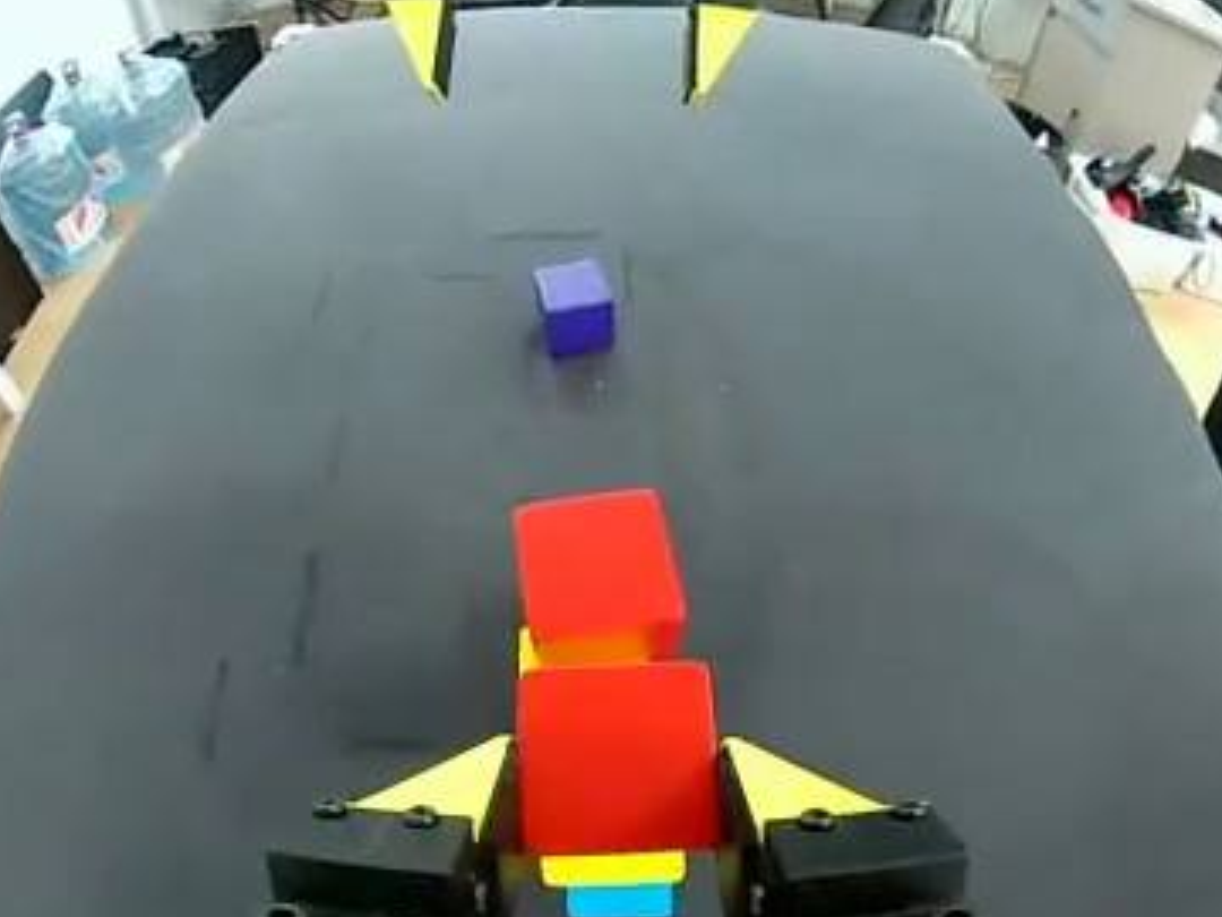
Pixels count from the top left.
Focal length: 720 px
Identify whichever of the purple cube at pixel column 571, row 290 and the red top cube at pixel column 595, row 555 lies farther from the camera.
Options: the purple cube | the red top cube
the purple cube
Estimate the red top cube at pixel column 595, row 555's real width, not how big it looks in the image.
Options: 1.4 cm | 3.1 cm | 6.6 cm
3.1 cm
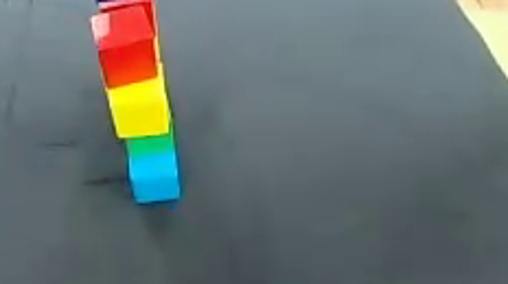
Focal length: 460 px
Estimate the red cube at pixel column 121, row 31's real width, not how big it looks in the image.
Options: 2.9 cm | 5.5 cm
2.9 cm
